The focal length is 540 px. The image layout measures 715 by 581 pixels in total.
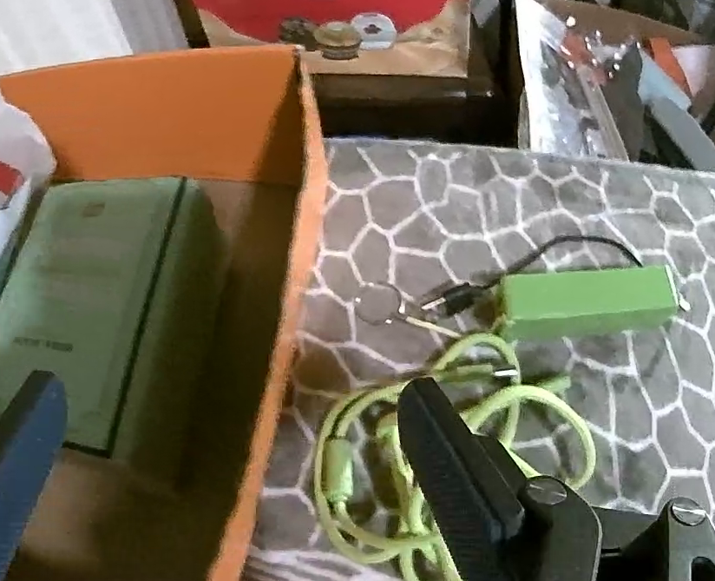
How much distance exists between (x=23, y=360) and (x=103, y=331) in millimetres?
36

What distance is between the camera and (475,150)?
317 millimetres

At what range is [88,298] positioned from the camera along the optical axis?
7.35 inches

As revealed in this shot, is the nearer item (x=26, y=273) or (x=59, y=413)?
(x=59, y=413)

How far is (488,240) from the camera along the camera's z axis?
28.6 cm

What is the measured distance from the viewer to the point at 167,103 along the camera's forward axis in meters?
0.265

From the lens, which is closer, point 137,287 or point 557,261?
point 137,287

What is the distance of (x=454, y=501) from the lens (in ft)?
0.285

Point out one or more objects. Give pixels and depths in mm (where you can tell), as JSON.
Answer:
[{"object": "patterned cloth", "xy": [635, 354], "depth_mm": 249}, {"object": "coiled cable", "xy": [338, 472]}, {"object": "small block", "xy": [583, 302], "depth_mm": 239}, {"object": "open box", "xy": [290, 267]}]

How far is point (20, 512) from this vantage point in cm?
7.4

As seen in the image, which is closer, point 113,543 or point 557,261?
point 113,543

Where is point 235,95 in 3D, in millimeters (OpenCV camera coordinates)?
(-60, -100, 256)

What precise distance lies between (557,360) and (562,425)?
32mm

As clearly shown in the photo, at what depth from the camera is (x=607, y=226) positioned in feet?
0.944

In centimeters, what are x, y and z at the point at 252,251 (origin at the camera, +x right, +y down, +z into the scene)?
(-5.7, -2.1, 28.7)

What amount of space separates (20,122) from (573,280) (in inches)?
10.82

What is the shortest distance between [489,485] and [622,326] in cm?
20.4

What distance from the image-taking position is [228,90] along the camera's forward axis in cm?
25.4
